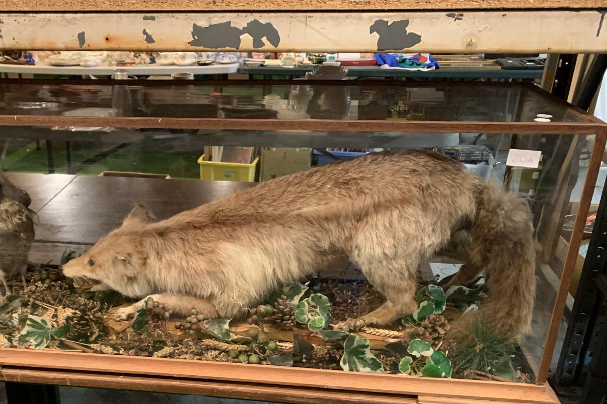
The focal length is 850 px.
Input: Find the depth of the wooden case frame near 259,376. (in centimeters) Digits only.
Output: 141.9
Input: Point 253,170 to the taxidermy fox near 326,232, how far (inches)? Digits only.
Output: 7.6
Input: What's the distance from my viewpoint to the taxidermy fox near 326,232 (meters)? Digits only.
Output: 1.483
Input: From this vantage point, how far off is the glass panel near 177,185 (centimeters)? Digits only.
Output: 164.2
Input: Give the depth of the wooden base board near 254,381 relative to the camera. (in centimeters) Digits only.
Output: 141.7
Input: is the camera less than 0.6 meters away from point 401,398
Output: No
